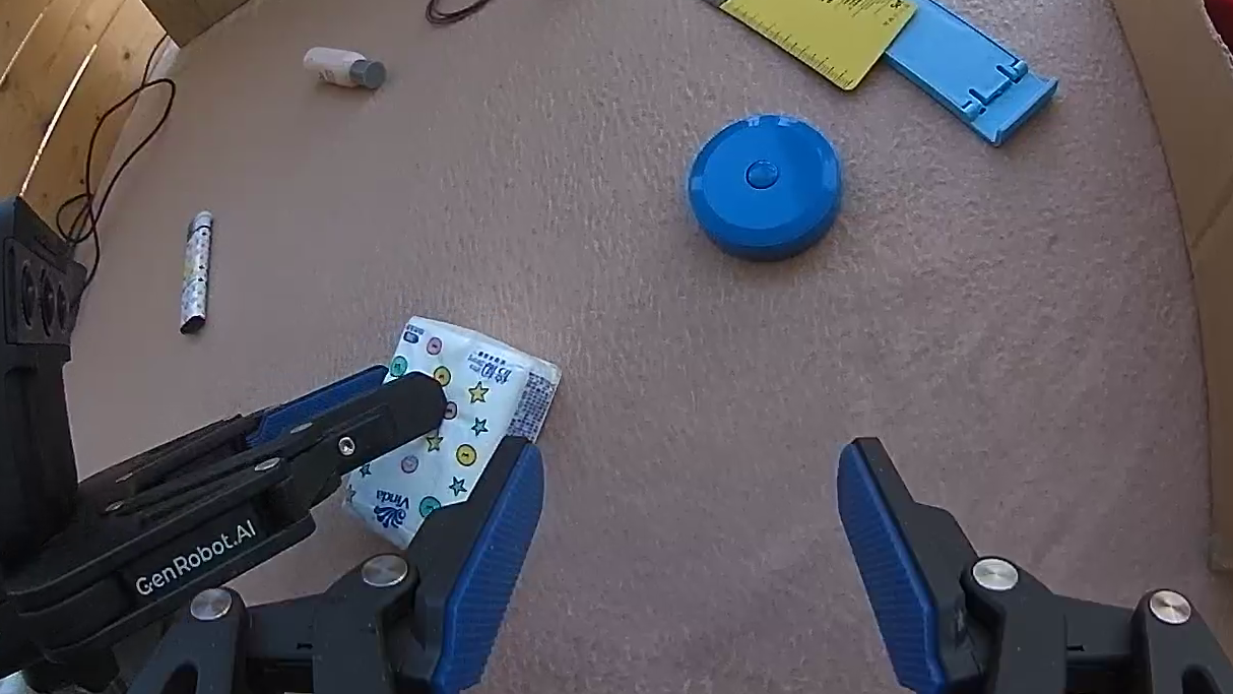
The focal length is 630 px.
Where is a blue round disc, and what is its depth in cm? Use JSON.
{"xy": [766, 181], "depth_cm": 19.6}
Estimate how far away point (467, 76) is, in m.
0.282
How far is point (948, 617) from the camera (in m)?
0.067
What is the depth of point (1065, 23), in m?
0.200
